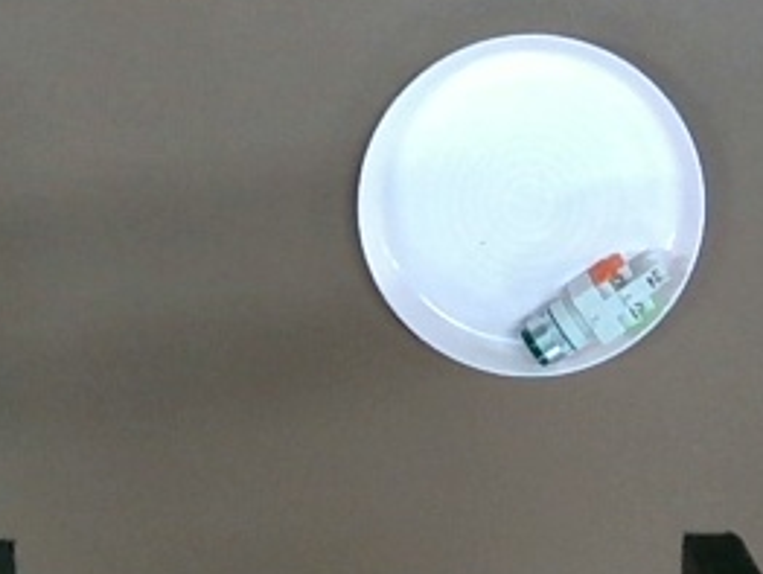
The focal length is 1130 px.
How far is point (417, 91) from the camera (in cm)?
60.3
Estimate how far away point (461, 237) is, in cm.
61.8
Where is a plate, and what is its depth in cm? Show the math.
Pixel: (531, 158)
Edges: (359, 205), (703, 205)
Span in pixels = 703 - 359 = 344 px
Physical span ≈ 18.4 cm
Distance from the camera = focal length * physical span / span in pixels = 1130 * 18.4 / 344 = 60.4 cm
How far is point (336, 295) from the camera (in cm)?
62.8
